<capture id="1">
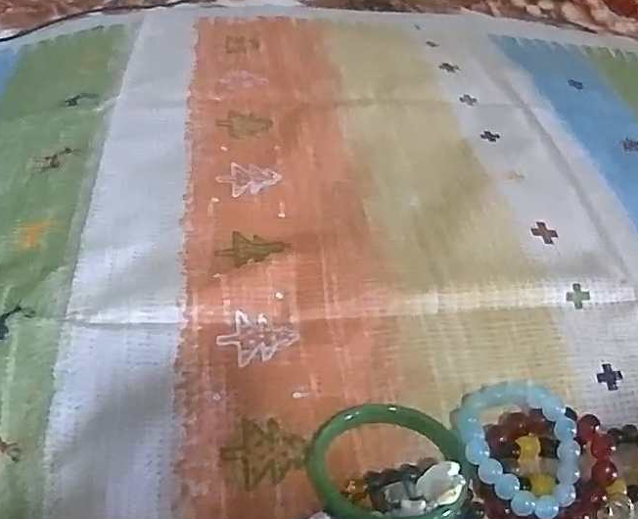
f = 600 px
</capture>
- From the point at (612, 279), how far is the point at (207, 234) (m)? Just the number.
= 0.257
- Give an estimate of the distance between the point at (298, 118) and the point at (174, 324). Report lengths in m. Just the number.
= 0.214
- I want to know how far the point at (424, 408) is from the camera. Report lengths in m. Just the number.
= 0.288
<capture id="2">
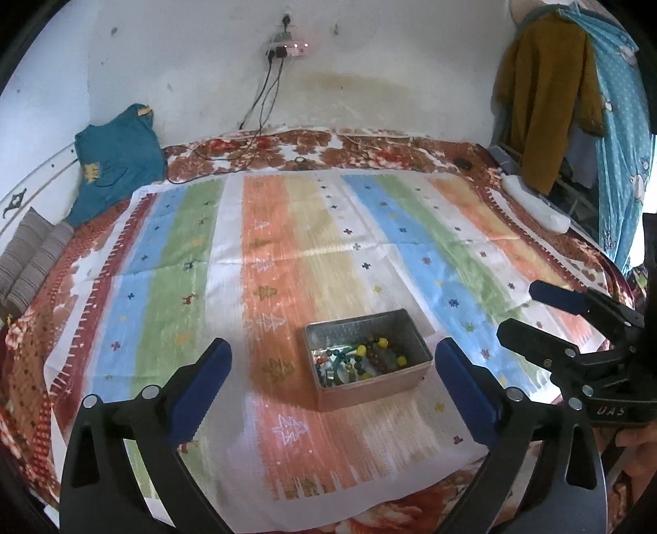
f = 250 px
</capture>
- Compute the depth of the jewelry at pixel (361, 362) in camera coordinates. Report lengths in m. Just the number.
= 0.314
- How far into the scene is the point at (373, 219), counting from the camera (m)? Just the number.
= 0.609
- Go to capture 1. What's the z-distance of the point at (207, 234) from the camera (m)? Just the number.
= 0.364
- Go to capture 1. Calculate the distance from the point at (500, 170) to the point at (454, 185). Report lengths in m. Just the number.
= 0.046
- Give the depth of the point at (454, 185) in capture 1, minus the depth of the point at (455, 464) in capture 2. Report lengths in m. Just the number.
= 0.202
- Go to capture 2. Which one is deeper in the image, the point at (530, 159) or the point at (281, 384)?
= point at (530, 159)
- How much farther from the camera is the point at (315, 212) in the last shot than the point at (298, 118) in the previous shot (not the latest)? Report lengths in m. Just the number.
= 0.146
